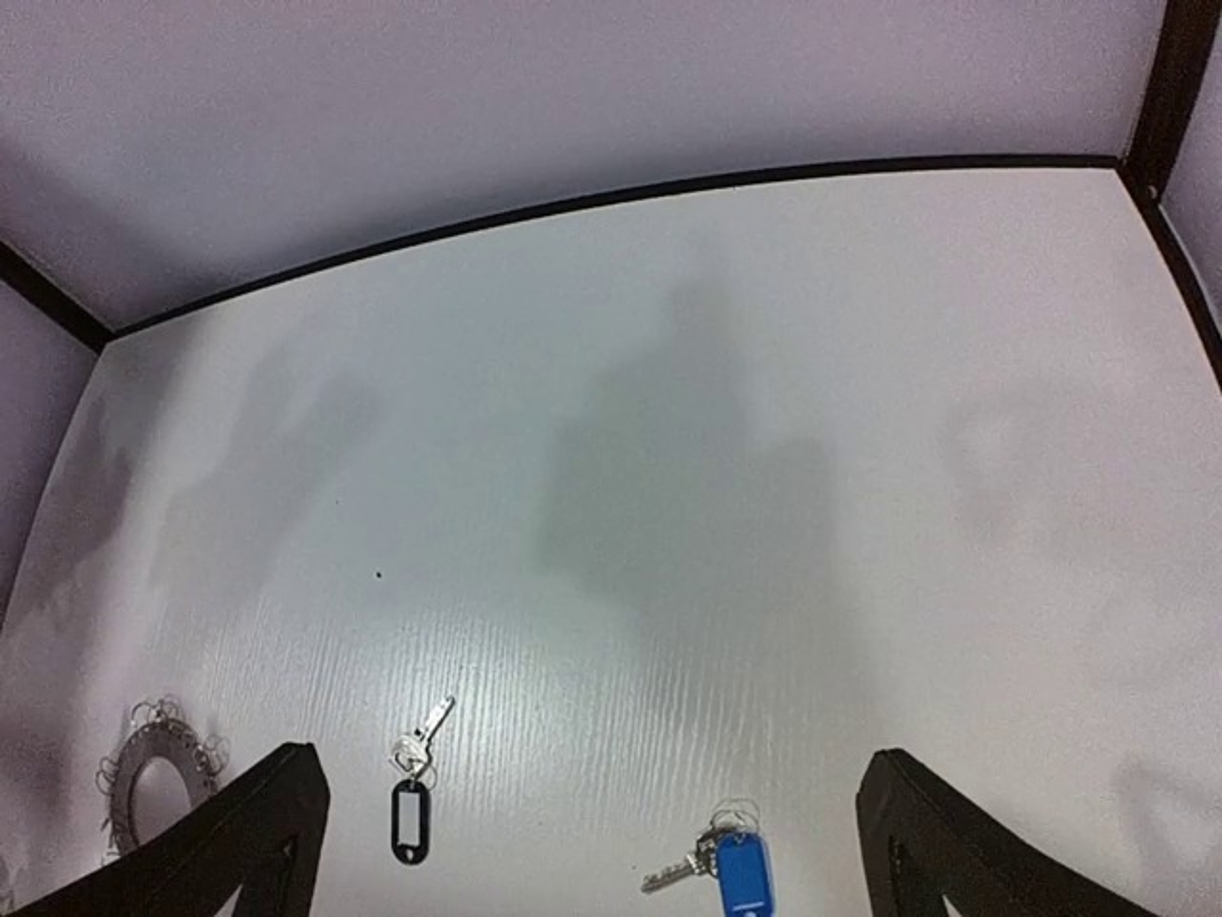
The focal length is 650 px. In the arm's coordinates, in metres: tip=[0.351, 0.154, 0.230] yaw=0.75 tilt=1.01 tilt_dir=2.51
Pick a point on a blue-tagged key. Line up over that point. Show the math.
Blue-tagged key: pixel (745, 879)
Spot straight below the gripper: (732, 799)
Offset right in the picture ≈ 0.006 m
Offset up in the picture ≈ -0.039 m
Picture right, in the arm's axes = (cos(yaw), sin(yaw)) = (cos(0.75), sin(0.75)) = (0.732, 0.682)
Picture up, in the arm's axes = (-sin(yaw), cos(yaw)) = (-0.682, 0.732)
Move = offset right * picture right + offset up * picture up = 0.006 * (0.732, 0.682) + (-0.039) * (-0.682, 0.732) = (0.031, -0.024) m
Goal = tip + move = (0.351, 0.154) + (0.031, -0.024) = (0.382, 0.130) m
Distance to move = sqrt(0.031^2 + (-0.024)^2) = 0.039 m
Already lined up (within 0.02 m)? 0.039 >= 0.02, so no
